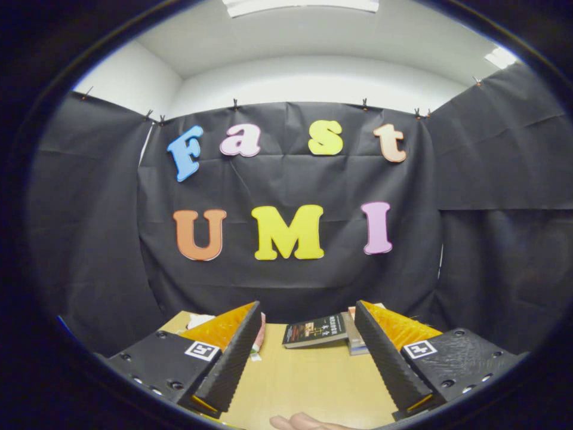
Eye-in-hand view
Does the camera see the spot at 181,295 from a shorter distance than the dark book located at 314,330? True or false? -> false
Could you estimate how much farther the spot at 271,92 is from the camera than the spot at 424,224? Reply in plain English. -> About 9 inches.
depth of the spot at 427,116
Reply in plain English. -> Around 35 inches.
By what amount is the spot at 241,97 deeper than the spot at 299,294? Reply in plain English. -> It's 7 inches farther away.
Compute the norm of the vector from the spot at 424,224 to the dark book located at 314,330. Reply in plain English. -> My estimate is 34 inches.
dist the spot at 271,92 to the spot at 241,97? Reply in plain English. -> Close to 9 inches.
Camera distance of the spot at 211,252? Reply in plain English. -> The spot at 211,252 sits about 39 inches away.
